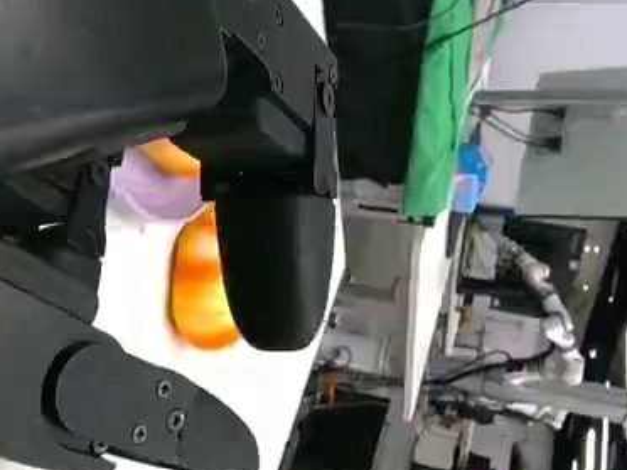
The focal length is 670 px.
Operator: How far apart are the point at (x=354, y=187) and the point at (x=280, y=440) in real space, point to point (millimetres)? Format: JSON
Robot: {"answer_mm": 507}
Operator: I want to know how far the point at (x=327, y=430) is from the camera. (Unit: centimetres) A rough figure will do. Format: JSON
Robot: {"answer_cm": 251}
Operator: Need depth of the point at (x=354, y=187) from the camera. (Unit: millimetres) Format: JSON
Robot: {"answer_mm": 1115}
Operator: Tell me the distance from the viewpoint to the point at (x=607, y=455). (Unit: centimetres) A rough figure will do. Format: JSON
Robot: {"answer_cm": 452}
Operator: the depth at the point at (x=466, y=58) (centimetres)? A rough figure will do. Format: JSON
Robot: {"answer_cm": 107}
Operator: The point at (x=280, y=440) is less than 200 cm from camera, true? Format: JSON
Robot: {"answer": true}
